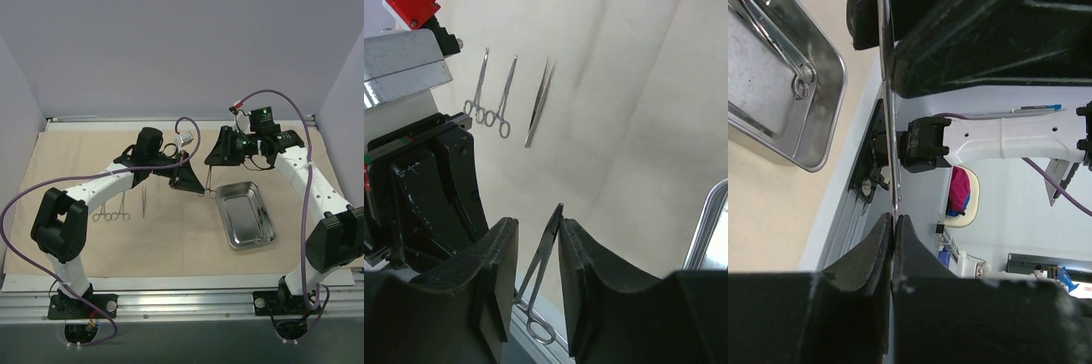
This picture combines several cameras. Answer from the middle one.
For this image, determine the depth of pixel 527,250. Report lengths in inches. Return JSON.
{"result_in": 19.1}
Checking: how far is the tray at 711,220 from my camera right now? Report lengths in inches. Return JSON.
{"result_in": 11.5}
Work out how far pixel 418,104 is from the camera's viewpoint. Report lengths in inches. Return JSON.
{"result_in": 6.4}
What's the 3D distance pixel 440,55 to the tray at 711,220? Report lengths in inches. Return JSON.
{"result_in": 11.0}
Camera-to-pixel 391,208 range? Report lengths in inches. Return JSON.
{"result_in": 6.5}
Distance from camera: which is greater, pixel 709,47 or pixel 440,55? Return JSON.
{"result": "pixel 709,47"}
Pixel 557,96: how much farther than pixel 413,162? Report lengths in inches. Return JSON.
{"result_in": 10.1}
